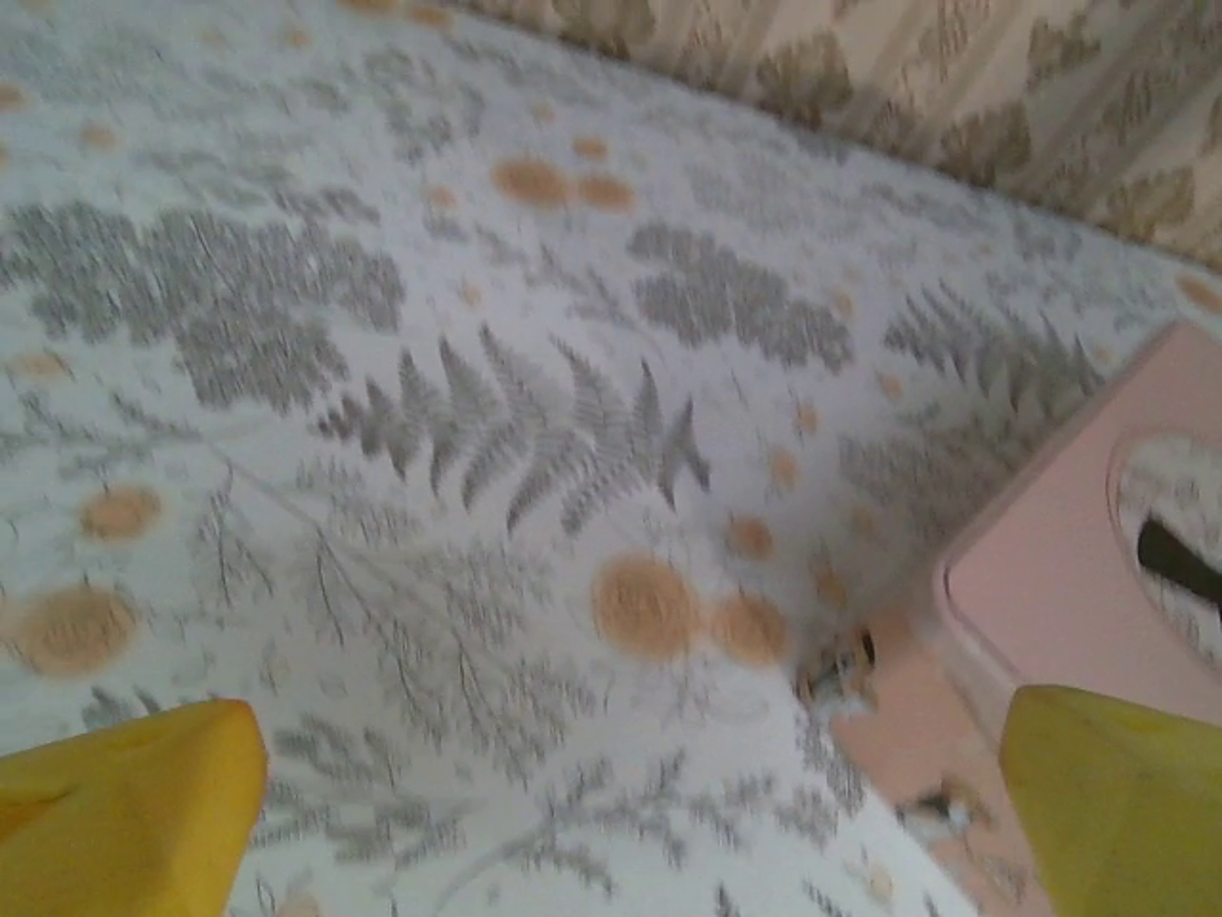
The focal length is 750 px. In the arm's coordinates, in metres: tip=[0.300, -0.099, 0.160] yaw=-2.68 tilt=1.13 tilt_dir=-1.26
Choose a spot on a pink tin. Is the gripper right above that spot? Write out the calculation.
Pink tin: pixel (1083, 583)
Where the gripper would land: (468, 892)
Gap right in the picture ≈ 0.160 m
Gap up in the picture ≈ 0.073 m
Picture right, in the arm's axes = (cos(yaw), sin(yaw)) = (cos(-2.68), sin(-2.68)) = (-0.895, -0.445)
Picture up, in the arm's axes = (-sin(yaw), cos(yaw)) = (0.445, -0.895)
Move = gap right · picture right + gap up · picture up = 0.160 · (-0.895, -0.445) + 0.073 · (0.445, -0.895) = (-0.111, -0.137) m
Target = tip + move = (0.300, -0.099) + (-0.111, -0.137) = (0.189, -0.236) m
Distance to move = √((-0.111)² + (-0.137)²) = 0.176 m
Lined up (within 0.02 m)? 0.176 ≥ 0.02, so no
